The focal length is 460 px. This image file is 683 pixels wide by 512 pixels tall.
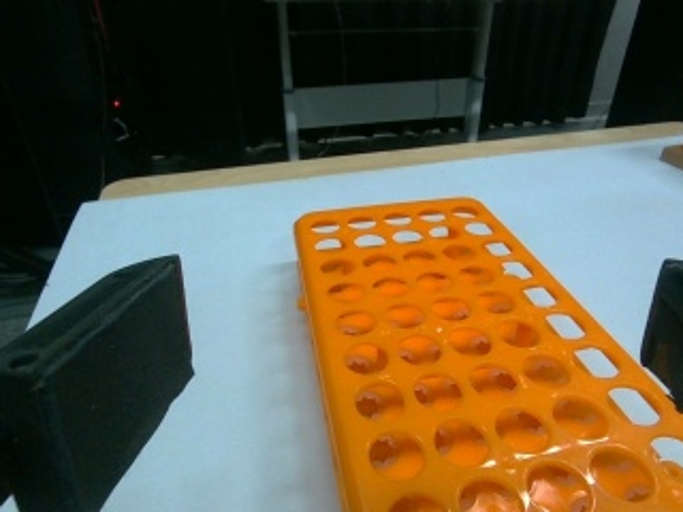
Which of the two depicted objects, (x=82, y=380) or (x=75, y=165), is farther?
(x=75, y=165)

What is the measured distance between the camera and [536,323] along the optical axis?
0.201 metres

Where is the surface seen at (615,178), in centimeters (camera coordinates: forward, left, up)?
(45.2, -27.9, 7.9)

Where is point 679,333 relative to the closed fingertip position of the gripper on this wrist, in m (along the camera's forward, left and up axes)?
(-0.038, -0.039, -0.006)

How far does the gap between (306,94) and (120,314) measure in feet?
5.779

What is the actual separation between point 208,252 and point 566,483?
0.277 meters

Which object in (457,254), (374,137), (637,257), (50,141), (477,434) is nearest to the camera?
(477,434)

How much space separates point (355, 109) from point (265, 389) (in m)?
1.694

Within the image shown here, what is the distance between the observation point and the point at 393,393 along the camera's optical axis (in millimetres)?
174

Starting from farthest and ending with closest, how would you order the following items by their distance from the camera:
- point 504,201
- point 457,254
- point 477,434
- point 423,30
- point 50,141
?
point 423,30
point 50,141
point 504,201
point 457,254
point 477,434

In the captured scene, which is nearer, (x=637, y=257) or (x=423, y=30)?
(x=637, y=257)

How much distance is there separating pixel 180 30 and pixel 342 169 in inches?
54.20

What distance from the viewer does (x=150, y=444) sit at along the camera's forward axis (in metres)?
0.213

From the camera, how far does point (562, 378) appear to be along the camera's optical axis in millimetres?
176

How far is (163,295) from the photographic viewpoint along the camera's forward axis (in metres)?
0.081

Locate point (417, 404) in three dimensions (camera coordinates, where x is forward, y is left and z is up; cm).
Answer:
(16.7, -2.8, -5.4)

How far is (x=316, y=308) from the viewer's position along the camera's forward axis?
0.217 m

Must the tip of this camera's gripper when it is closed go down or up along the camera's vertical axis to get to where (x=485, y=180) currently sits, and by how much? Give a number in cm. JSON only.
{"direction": "up", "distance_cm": 8.2}

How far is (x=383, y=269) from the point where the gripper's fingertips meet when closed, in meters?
0.134

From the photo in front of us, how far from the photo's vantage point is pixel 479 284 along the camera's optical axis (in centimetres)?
22.9

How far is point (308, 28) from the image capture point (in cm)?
181.5

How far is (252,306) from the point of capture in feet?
0.967

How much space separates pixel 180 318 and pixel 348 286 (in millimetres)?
151

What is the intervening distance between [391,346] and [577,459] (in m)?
0.078

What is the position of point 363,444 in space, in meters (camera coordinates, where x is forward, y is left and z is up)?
(0.154, -0.008, -0.063)

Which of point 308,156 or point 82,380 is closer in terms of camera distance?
point 82,380

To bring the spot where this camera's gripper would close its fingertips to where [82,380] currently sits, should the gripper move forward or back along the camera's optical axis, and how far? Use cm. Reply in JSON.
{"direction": "back", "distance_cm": 4.9}
